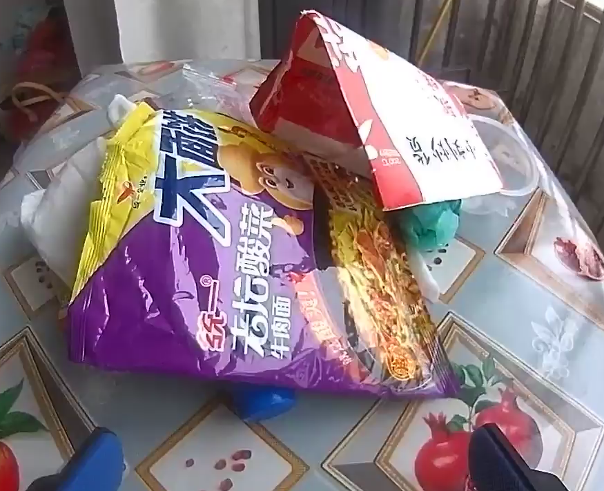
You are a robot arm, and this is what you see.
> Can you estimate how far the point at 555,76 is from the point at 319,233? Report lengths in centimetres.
137.1 centimeters or so.
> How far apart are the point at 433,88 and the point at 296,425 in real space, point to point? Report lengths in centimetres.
roughly 24.8 centimeters
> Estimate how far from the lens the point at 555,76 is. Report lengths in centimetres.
Roughly 115.7 centimeters from the viewpoint.
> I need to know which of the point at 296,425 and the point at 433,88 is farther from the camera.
The point at 433,88 is more distant.
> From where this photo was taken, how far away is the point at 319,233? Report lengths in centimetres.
It's about 22.8 centimeters away.
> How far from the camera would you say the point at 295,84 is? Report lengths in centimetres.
Around 24.8 centimeters.
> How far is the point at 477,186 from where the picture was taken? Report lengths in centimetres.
The point at 477,186 sits about 26.0 centimeters away.
